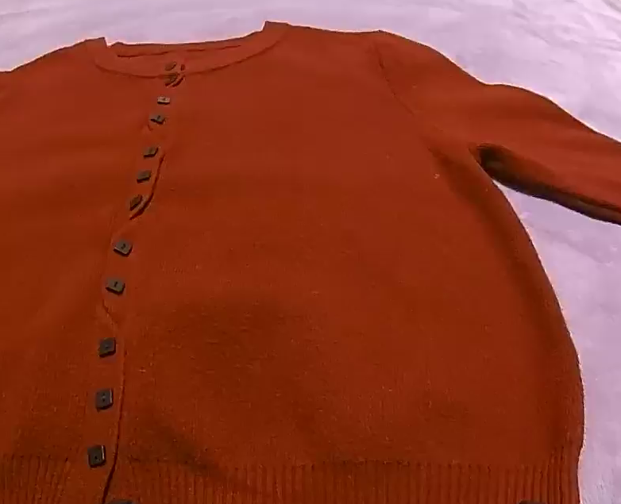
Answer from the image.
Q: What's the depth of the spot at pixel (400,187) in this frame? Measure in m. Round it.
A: 0.39
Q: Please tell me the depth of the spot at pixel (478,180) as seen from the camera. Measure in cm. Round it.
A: 38
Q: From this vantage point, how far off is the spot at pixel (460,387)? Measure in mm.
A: 283
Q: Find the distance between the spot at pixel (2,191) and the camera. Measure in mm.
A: 389
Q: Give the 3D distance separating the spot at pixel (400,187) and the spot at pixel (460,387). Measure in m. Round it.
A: 0.16
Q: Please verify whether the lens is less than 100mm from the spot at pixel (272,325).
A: No
